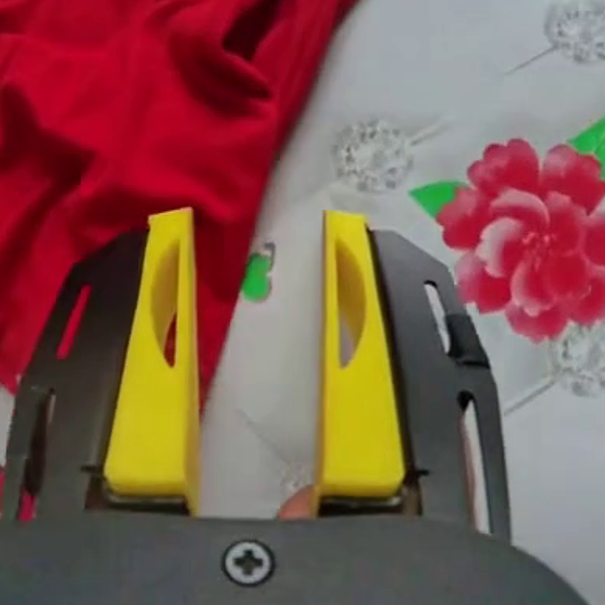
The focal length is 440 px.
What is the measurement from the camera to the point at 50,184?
0.211 meters

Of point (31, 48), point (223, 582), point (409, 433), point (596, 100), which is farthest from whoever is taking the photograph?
point (31, 48)

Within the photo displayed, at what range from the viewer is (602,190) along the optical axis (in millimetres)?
152

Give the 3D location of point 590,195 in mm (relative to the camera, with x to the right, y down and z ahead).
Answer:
(116, -37, 153)

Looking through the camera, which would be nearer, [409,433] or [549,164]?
[409,433]

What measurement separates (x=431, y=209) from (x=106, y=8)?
218mm

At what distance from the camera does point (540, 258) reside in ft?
0.522

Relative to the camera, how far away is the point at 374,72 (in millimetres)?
176

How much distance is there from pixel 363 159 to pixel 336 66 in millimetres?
48

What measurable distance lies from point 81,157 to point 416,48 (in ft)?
0.572

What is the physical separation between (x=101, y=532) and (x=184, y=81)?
192 millimetres

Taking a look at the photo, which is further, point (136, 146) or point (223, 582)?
point (136, 146)

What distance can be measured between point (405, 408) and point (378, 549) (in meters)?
0.028

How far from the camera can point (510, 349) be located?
162 millimetres

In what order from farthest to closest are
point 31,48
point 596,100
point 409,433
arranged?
point 31,48, point 596,100, point 409,433

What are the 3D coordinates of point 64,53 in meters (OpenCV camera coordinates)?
(-0.140, -0.146, 0.206)

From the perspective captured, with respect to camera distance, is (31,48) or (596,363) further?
(31,48)

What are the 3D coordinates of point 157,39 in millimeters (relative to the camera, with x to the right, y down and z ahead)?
(-71, -133, 188)

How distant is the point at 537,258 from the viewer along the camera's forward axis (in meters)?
0.159

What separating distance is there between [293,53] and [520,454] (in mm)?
193

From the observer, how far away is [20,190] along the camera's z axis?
0.720 ft

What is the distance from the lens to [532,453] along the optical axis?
15.8cm

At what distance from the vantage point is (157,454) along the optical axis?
0.066m
